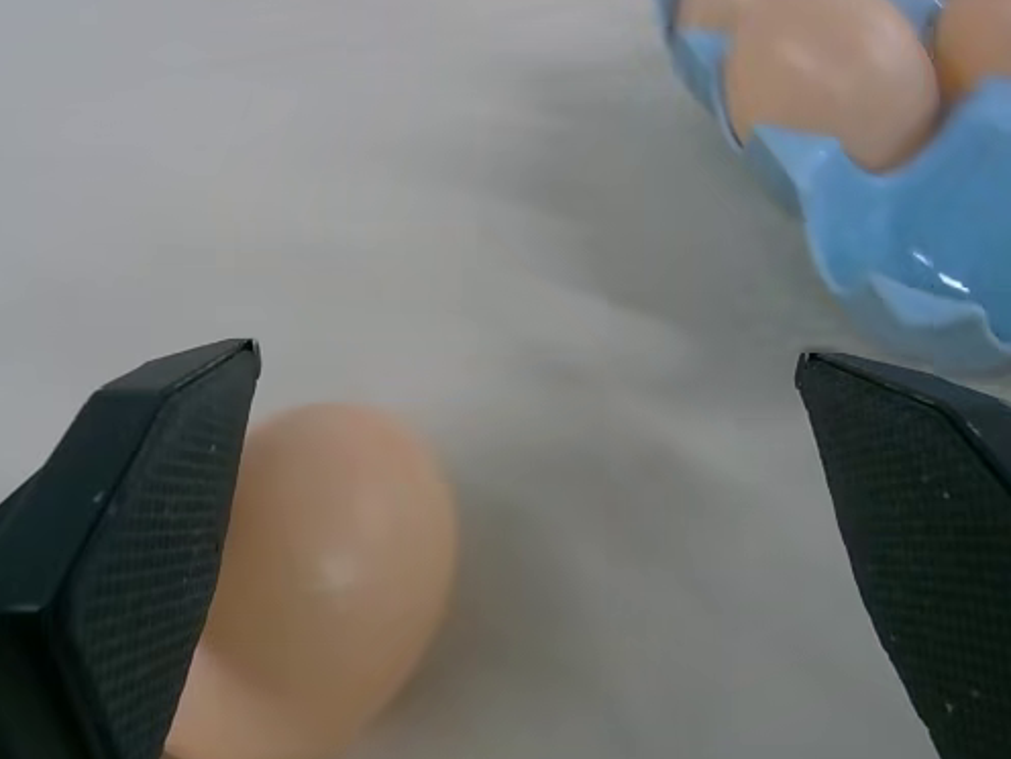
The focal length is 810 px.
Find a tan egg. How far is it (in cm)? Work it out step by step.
Pixel: (828, 60)
Endpoints: (732, 46), (936, 93)
Apparent size = √((936 − 732)² + (93 − 46)²) = 209 px
Physical size ≈ 4.1 cm
Distance from the camera = focal length × physical size ÷ apparent size = 810 × 4.1 ÷ 209 = 15.9 cm
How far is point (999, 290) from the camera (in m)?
0.15
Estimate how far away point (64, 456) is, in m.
0.07
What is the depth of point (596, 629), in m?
0.11
